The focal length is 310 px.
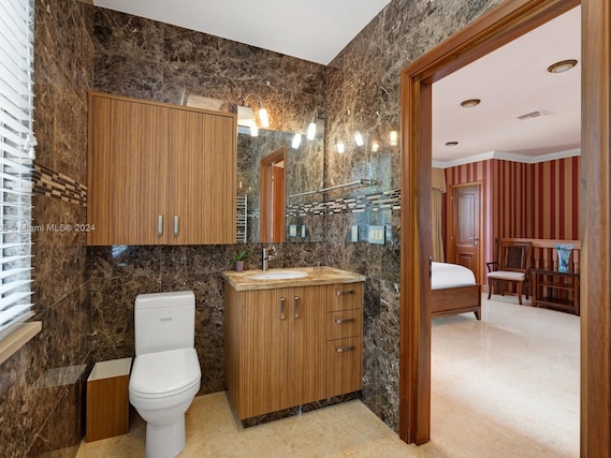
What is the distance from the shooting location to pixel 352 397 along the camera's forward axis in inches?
90.4

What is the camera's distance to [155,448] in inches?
64.5

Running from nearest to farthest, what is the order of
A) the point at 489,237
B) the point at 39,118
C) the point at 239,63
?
the point at 39,118 → the point at 239,63 → the point at 489,237

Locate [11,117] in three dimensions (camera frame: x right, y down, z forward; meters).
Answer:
(-0.99, -0.38, 1.02)

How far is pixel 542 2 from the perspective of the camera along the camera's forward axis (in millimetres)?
1223

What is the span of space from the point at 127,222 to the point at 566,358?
4073 mm

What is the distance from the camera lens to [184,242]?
208 cm

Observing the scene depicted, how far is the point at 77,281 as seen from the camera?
5.64ft

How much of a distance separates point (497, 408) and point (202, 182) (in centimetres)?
264

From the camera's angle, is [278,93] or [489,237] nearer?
[278,93]

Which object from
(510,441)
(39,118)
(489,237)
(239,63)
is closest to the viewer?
(39,118)

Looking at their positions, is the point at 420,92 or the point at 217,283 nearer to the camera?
the point at 420,92

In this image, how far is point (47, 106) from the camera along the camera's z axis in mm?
1265

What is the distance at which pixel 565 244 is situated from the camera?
493cm

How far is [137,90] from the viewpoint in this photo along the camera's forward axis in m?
2.19

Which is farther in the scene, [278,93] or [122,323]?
[278,93]

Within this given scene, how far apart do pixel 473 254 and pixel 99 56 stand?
21.8 ft

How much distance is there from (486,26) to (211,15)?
1773 mm

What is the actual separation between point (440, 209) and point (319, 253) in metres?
5.15

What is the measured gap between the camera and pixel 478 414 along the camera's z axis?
2133 millimetres

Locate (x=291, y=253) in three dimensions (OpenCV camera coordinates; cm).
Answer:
(-13, 22, 272)

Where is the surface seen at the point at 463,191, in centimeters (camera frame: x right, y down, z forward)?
(335, -80, 654)

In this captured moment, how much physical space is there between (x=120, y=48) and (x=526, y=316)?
18.8 ft
